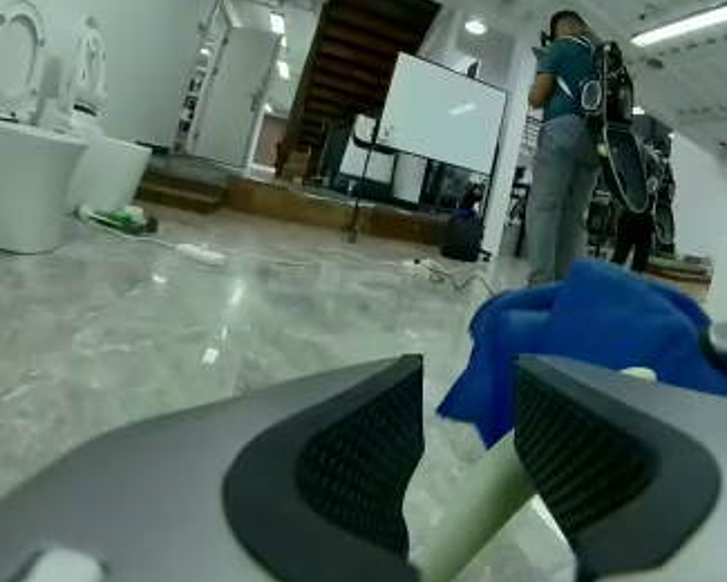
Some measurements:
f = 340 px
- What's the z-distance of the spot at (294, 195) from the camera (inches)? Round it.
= 116
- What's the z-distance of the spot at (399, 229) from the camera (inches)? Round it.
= 125
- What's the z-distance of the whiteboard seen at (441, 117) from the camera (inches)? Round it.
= 103
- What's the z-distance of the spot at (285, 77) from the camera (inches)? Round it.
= 221
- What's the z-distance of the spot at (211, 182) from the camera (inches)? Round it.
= 105
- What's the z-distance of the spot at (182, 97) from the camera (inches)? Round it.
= 137
